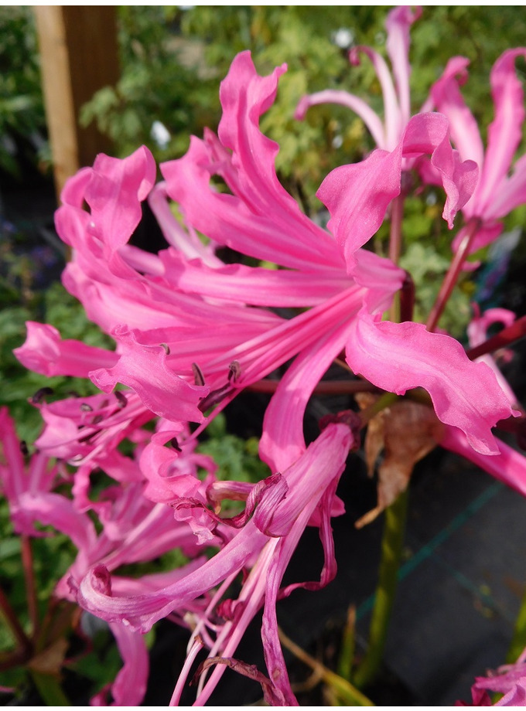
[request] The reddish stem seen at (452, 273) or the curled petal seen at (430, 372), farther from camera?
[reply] Depth comparison of the reddish stem seen at (452, 273) and the curled petal seen at (430, 372): the farther is the reddish stem.
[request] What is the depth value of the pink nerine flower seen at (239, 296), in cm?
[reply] The picture puts the pink nerine flower seen at (239, 296) at a depth of 14.5 cm.
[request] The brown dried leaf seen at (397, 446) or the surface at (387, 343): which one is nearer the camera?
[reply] Comparing the brown dried leaf seen at (397, 446) with the surface at (387, 343), the nearer to the camera is the surface at (387, 343).
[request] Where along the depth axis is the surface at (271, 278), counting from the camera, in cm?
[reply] The z-distance from the camera to the surface at (271, 278) is 14.7 cm.
